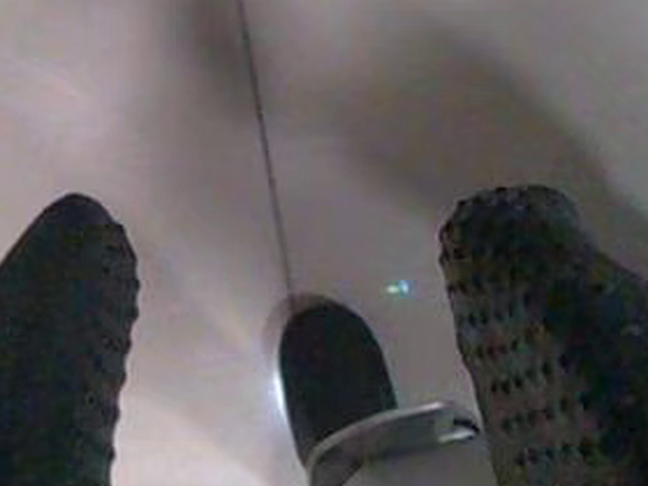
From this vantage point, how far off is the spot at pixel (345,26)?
59.3 centimetres

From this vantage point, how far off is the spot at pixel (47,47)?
58.5 centimetres

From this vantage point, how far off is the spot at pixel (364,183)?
60.2 centimetres

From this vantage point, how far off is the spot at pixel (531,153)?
60.4 centimetres

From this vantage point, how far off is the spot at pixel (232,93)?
59.3 centimetres

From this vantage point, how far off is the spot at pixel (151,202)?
59.6 centimetres

